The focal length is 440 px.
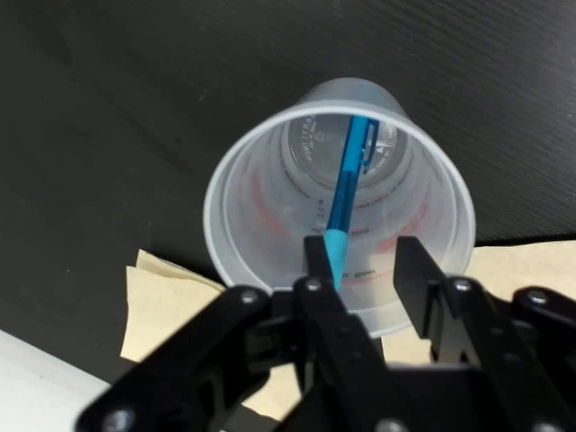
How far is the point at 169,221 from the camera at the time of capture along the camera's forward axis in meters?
0.304

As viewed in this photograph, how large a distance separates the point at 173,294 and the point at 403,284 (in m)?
0.209

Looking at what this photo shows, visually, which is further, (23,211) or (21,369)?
(21,369)

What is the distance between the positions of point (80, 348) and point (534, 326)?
362 mm

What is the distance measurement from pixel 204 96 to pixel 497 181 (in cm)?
17.8

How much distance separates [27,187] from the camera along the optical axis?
1.011 ft

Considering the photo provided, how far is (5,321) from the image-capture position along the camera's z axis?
37.2cm

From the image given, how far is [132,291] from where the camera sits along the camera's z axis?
1.079ft

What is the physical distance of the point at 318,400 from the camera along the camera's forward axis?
3.42 inches

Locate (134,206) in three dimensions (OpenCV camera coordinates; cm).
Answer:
(-10.6, -0.7, 30.2)

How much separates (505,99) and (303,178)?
117 millimetres

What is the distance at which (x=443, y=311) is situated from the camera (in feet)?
0.403

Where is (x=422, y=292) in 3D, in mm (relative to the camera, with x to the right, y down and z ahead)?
(42, 24, 139)

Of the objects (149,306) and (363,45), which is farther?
(149,306)

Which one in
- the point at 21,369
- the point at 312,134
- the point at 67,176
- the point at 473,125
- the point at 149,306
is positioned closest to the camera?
the point at 312,134

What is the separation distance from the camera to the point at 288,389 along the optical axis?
35.3cm

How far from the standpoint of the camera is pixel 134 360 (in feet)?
1.195
